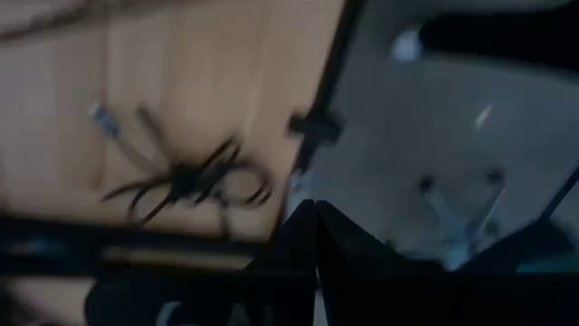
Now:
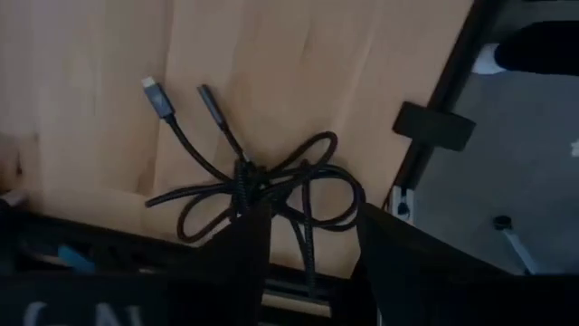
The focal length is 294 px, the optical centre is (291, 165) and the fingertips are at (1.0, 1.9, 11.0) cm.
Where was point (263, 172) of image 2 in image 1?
[192, 169]
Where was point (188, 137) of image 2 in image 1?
[131, 146]
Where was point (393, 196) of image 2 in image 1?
[292, 178]
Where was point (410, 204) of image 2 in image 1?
[307, 181]
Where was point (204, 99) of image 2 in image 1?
[141, 119]
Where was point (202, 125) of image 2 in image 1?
[141, 137]
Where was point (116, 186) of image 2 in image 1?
[74, 186]
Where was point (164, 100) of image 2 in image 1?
[109, 123]
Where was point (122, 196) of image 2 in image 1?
[80, 193]
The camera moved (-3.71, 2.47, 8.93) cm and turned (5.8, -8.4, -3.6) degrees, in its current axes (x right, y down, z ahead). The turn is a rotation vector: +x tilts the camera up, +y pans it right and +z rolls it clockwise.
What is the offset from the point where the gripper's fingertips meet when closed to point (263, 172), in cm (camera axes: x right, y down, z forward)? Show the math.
Match in image 1: (192, 169)
Lens distortion: small
Without the rotation = (192, 169) rotated by (-5.8, 8.4, 3.6) degrees = (237, 194)
Parallax in x = 237 - 263 = -26 px
Pixels from centre = 237 - 291 = -54 px
Depth = (focal length * move right - pixels from centre * move ahead) / parallax = (294 * (-3.71) - (-54) * 8.93) / (-26) = (-1090.74 - (-482.22)) / (-26) = -608.52 / (-26) = 23.4 cm
Right of the camera = (x - centre x) * depth / focal length = (263 - 291) * 23.4 / 294 = -2.2 cm
Down from the camera = (y - centre y) * depth / focal length = (172 - 165) * 23.4 / 294 = 0.6 cm
Offset = (right, down, depth) - fingertips = (-2.2, 0.6, 23.4) - (1.0, 1.9, 11.0) = (-3.2, -1.3, 12.4) cm
Between the fingers? no
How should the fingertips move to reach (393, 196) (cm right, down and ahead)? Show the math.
Match in image 1: (292, 178)
Lens distortion: small
Without the rotation = (292, 178) rotated by (-5.8, 8.4, 3.6) degrees = (334, 210)
Parallax in x = 334 - 393 = -59 px
Pixels from centre = 334 - 291 = 43 px
Depth = (focal length * move right - pixels from centre * move ahead) / parallax = (294 * (-3.71) - 43 * 8.93) / (-59) = (-1090.74 - 383.99) / (-59) = -1474.73 / (-59) = 25.0 cm
Right of the camera = (x - centre x) * depth / focal length = (393 - 291) * 25.0 / 294 = 8.7 cm
Down from the camera = (y - centre y) * depth / focal length = (196 - 165) * 25.0 / 294 = 2.6 cm
Offset = (right, down, depth) - fingertips = (8.7, 2.6, 25.0) - (1.0, 1.9, 11.0) = (7.7, 0.7, 14.0) cm
Between the fingers? no
